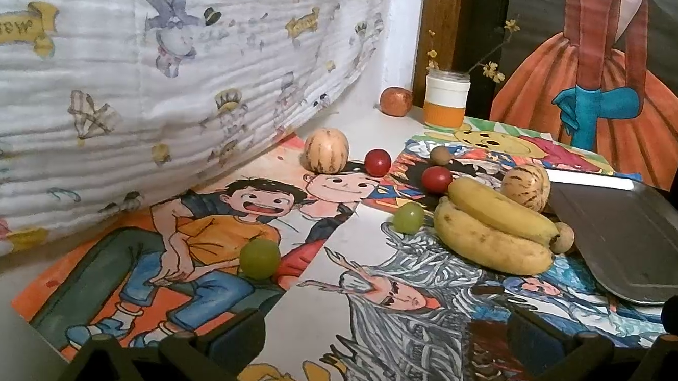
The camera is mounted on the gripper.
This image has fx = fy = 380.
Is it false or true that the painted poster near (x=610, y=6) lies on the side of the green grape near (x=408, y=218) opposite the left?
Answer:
true
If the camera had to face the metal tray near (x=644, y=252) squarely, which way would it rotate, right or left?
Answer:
right
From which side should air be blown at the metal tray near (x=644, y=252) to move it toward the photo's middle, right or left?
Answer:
right
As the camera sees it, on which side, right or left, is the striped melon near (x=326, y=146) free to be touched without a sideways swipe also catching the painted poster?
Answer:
left
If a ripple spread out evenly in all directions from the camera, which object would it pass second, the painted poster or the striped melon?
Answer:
the painted poster
